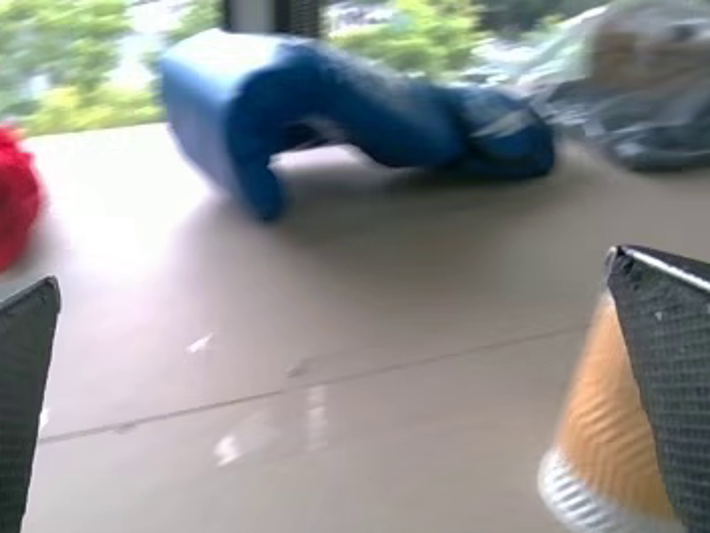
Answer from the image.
Compute the depth of pixel (266,505) in camera coordinates.
A. 6.8 centimeters B. 13.8 centimeters C. 27.7 centimeters D. 55.8 centimeters
C
Say how far pixel (556,115) is from pixel (139,433).
A. 24.8 centimeters B. 47.0 centimeters C. 88.9 centimeters
B
How far is pixel (680,505) from me, looking through this camera?
A. 2.3 centimeters B. 4.6 centimeters C. 9.1 centimeters D. 1.2 centimeters
C
How far away from the viewer does pixel (11,320) sit?
A. 8.1 centimeters B. 1.7 centimeters C. 3.8 centimeters D. 17.6 centimeters
A
